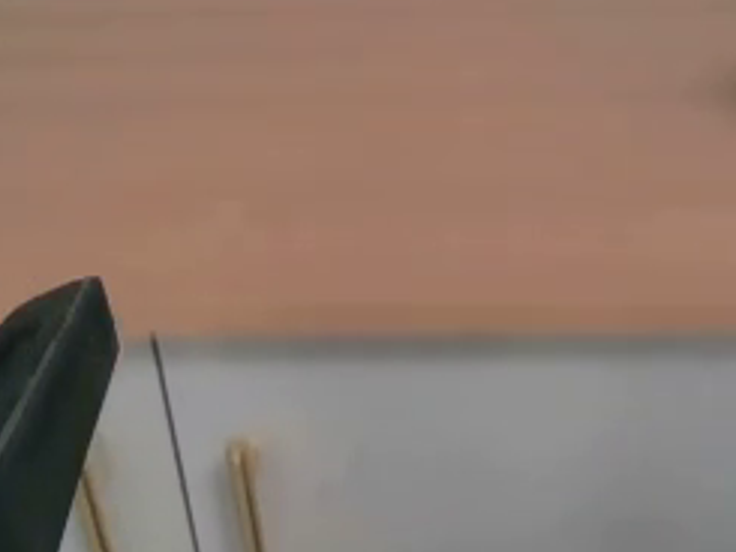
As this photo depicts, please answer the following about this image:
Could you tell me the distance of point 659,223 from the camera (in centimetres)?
47.0

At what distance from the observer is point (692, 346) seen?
43.5 cm

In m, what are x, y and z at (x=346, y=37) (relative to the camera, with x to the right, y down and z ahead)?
(-0.017, -0.179, 0.755)

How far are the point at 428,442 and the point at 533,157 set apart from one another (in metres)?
0.176

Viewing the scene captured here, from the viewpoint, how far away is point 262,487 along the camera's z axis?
1.605ft

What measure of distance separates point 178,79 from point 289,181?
0.645 feet

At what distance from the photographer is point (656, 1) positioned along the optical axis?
0.823m

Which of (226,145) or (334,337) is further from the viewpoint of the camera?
(226,145)

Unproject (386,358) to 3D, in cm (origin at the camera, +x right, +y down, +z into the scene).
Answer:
(0.7, 3.9, 44.1)

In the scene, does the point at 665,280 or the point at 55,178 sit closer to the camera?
the point at 665,280

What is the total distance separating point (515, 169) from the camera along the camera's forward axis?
0.528 meters

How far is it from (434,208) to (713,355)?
153 millimetres

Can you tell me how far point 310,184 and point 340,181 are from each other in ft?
0.053

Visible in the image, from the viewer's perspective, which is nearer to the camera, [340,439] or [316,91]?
[340,439]

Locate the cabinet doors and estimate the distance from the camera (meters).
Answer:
[503, 547], 0.510 meters

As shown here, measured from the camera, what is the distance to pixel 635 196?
0.494 meters

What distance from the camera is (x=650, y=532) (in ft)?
1.649

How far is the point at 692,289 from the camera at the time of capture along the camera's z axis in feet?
1.374
